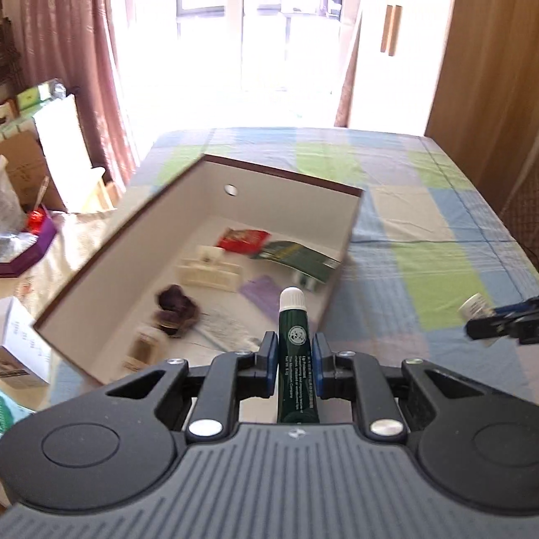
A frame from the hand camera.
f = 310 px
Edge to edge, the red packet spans four centimetres.
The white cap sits sixteen centimetres from the camera.
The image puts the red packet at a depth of forty-four centimetres.
